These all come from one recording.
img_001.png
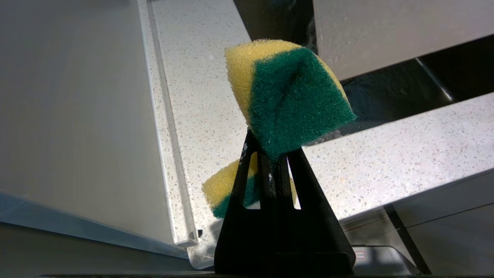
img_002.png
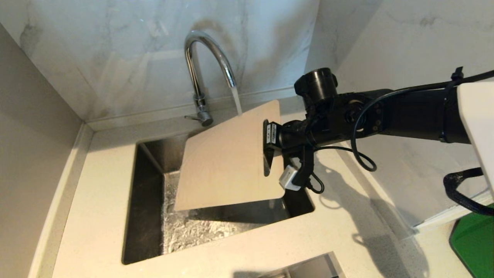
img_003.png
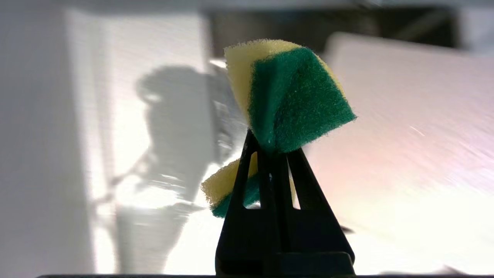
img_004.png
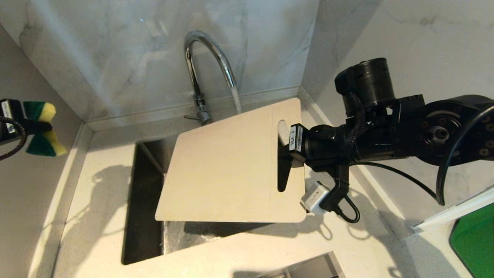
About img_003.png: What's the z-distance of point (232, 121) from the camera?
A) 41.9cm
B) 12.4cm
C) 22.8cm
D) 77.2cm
A) 41.9cm
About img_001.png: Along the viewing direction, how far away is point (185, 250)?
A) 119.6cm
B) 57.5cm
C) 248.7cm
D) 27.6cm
D) 27.6cm
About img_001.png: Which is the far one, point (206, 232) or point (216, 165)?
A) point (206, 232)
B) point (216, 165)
B) point (216, 165)
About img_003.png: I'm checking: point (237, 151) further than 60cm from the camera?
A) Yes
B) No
B) No
